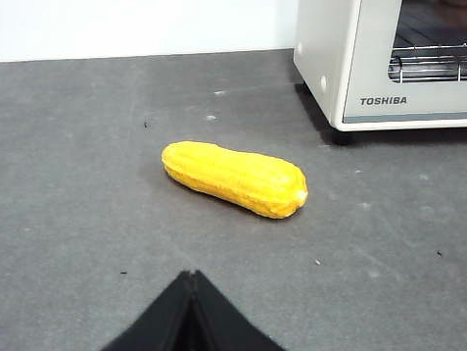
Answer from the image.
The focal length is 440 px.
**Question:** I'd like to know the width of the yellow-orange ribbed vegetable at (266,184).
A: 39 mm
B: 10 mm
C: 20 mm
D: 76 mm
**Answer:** A

